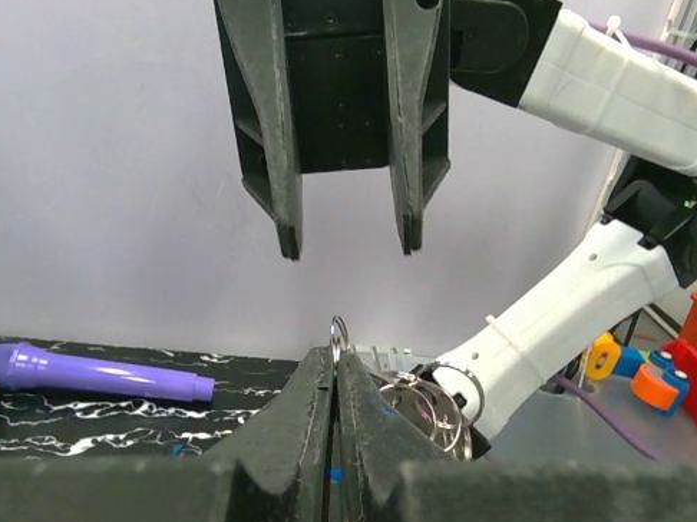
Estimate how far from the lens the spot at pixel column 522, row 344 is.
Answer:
43.1 cm
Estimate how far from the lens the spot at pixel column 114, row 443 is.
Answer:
53.3 cm
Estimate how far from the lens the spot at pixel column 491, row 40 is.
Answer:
28.4 cm
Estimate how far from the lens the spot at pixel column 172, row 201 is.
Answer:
63.5 cm
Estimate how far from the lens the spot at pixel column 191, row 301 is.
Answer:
69.1 cm
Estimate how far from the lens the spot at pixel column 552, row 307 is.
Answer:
43.1 cm
